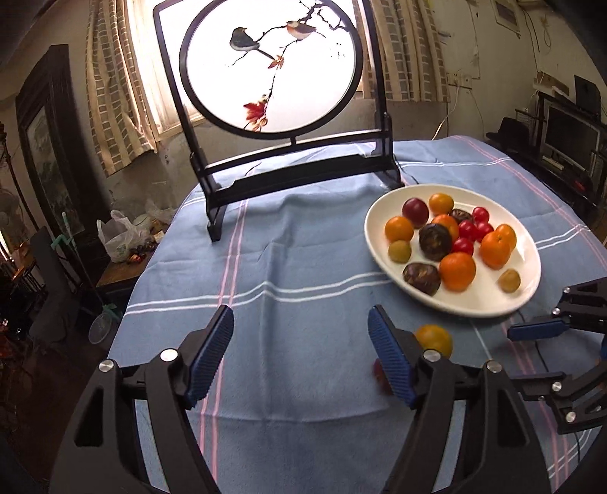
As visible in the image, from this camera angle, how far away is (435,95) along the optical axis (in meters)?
0.73

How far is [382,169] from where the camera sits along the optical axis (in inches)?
16.35

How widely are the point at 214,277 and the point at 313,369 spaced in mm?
188

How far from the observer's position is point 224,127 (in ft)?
1.08

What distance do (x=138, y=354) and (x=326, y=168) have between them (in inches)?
16.66

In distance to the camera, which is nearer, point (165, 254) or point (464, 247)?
point (464, 247)

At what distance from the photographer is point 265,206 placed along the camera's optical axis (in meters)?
0.43

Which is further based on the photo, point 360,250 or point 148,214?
point 148,214

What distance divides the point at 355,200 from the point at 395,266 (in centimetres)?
18.5

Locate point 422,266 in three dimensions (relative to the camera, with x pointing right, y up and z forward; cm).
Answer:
(12.7, -1.8, 21.9)

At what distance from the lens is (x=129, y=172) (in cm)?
100.7

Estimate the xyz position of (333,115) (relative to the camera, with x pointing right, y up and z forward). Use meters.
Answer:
(0.058, 0.234, 0.355)

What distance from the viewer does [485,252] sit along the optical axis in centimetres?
22.1

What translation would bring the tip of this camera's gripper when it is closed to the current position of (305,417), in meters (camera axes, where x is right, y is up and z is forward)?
(0.004, -0.106, 0.029)

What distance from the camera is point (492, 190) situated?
1.166ft

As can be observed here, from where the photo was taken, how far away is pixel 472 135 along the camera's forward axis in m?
0.93

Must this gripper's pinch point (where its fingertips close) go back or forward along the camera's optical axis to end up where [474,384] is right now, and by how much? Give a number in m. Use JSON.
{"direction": "back", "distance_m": 0.080}

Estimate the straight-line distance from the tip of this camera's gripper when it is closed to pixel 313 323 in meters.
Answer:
0.11

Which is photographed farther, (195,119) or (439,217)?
(195,119)

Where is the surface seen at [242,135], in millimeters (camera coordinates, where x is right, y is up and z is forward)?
(-95, 190, 344)

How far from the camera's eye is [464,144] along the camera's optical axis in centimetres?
54.1

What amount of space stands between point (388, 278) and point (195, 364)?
23.5cm

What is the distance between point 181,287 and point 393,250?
0.943ft

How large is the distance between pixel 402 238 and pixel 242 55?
35.9 cm

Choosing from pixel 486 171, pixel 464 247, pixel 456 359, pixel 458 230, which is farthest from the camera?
pixel 486 171

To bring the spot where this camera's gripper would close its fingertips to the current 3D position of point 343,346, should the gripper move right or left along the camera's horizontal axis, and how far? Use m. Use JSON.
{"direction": "right", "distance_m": 0.042}

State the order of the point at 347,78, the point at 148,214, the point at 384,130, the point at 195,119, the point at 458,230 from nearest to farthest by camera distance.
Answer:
1. the point at 458,230
2. the point at 347,78
3. the point at 384,130
4. the point at 195,119
5. the point at 148,214
